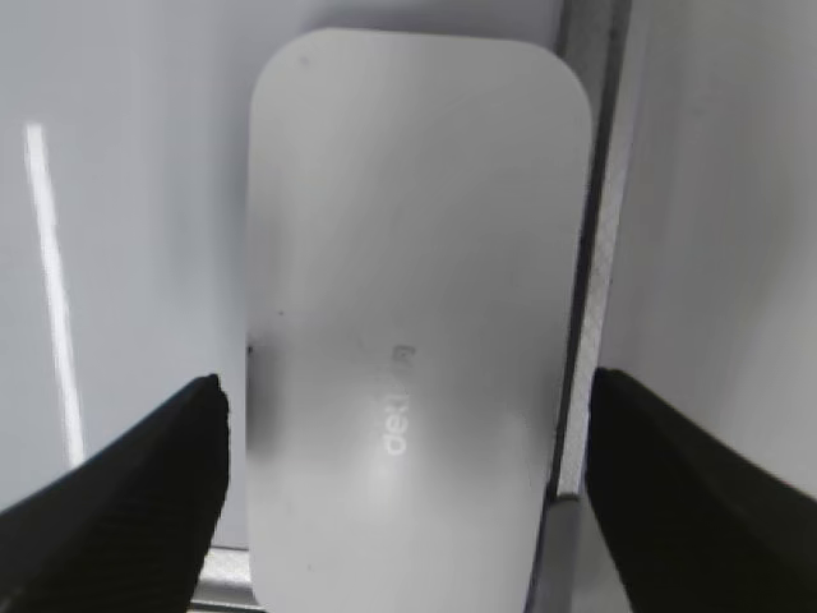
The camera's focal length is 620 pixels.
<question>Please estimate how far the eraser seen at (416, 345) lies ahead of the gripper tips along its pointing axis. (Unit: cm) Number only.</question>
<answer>0.9</answer>
